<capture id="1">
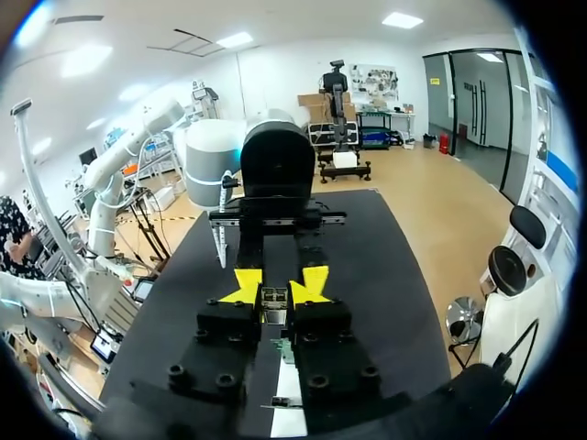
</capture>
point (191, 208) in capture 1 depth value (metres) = 2.53
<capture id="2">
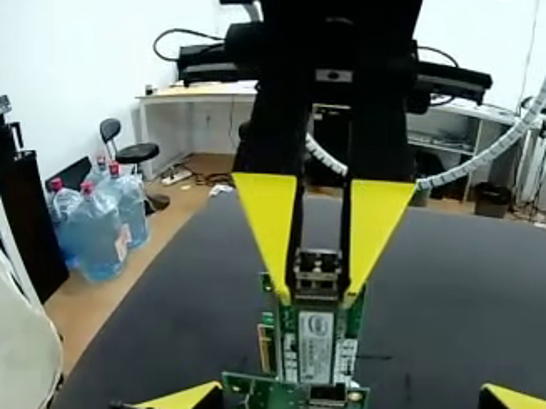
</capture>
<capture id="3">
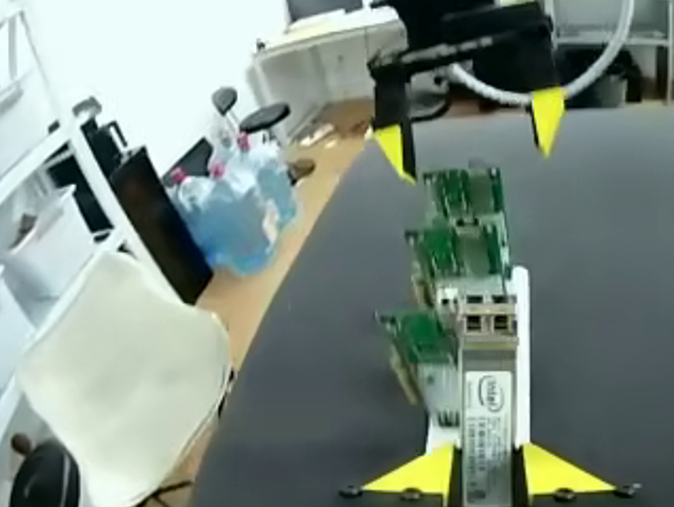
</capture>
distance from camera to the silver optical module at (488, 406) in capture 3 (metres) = 0.10
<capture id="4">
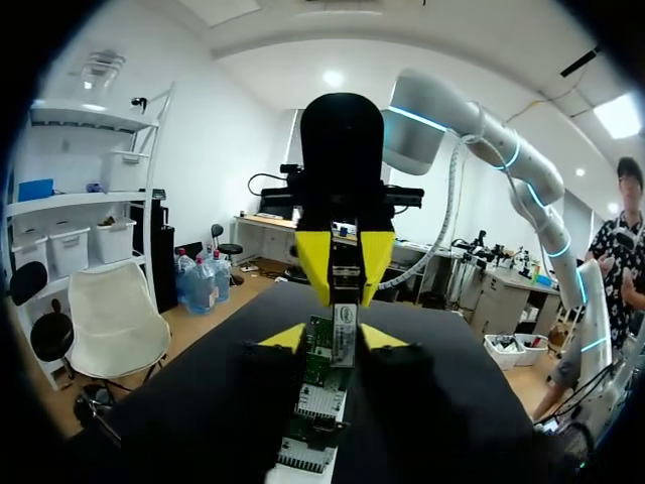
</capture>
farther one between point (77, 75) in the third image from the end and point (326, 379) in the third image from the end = point (77, 75) in the third image from the end
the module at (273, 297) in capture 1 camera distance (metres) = 0.11
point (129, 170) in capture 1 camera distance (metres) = 2.47
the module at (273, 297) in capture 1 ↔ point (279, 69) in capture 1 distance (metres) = 4.02
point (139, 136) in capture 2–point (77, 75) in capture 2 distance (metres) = 0.87
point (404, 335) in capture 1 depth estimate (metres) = 0.24
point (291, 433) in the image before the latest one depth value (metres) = 0.39
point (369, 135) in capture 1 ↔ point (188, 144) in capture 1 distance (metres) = 3.64
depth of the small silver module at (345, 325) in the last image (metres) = 0.10
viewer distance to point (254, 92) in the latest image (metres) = 2.25
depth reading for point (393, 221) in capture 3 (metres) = 0.58
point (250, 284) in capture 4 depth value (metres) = 2.41
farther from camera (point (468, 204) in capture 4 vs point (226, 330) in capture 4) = point (468, 204) in capture 4
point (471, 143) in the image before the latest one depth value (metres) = 0.69
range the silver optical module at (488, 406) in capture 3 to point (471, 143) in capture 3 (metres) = 0.65
